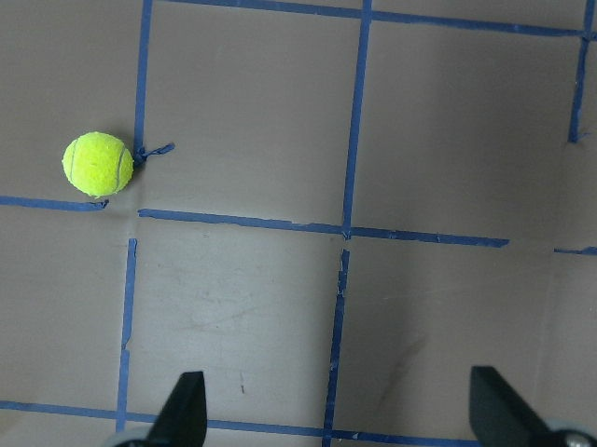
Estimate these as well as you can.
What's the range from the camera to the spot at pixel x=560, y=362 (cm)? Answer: 50 centimetres
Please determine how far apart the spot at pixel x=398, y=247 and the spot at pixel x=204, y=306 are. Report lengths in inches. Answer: 9 inches
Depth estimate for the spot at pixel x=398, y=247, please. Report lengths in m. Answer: 0.49 metres
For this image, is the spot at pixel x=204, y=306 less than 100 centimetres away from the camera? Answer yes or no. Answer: Yes
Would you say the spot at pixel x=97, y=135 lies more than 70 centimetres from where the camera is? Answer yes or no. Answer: No
